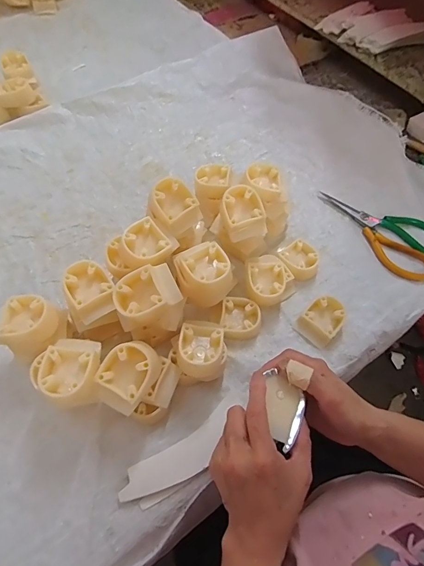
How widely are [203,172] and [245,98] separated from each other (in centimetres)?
26.4

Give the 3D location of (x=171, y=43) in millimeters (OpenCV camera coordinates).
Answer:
(-83, -495, 735)

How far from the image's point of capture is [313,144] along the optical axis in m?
0.606

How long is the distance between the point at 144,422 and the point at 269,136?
496 millimetres

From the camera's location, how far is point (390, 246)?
1.674 feet

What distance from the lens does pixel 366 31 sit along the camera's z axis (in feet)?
2.162

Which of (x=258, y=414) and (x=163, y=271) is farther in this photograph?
(x=163, y=271)

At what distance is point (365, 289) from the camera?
1.552 ft

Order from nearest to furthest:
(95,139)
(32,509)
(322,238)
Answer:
(32,509)
(322,238)
(95,139)

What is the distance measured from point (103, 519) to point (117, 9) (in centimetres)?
96.6

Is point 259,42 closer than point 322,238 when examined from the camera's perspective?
No

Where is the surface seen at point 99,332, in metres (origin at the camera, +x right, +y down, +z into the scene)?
(-0.133, 0.058, 0.420)

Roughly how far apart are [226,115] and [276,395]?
505mm

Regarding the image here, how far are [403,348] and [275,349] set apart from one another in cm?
95.3

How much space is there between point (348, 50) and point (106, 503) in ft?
2.673

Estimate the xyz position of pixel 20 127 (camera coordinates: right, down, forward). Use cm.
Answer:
(-30.9, -25.1, 57.6)

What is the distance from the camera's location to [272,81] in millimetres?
660

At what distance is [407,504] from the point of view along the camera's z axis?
0.299 metres

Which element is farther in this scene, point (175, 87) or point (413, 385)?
point (413, 385)

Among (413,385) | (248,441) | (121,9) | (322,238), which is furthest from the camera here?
(413,385)

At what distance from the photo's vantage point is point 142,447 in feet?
1.212

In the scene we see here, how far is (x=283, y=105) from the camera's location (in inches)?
25.34

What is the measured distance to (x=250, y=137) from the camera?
613 mm
